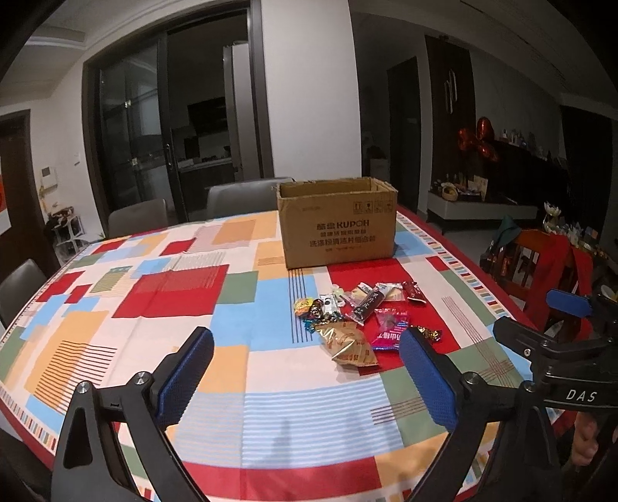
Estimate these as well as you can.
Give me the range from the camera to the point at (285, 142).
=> 139 cm from the camera.
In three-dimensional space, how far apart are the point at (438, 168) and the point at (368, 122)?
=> I'd say 170 cm.
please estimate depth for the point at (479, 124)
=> 189 cm or so.
